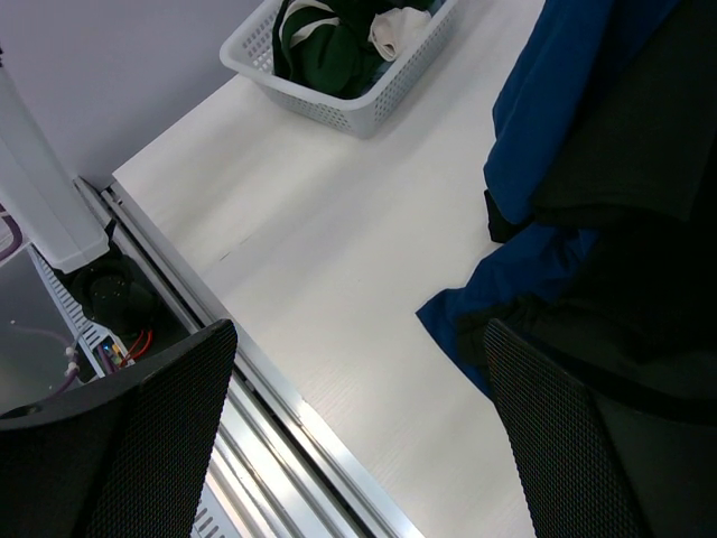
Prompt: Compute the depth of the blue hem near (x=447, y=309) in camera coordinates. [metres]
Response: 0.480

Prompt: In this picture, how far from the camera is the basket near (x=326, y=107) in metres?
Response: 0.538

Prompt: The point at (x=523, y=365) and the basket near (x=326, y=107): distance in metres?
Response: 0.489

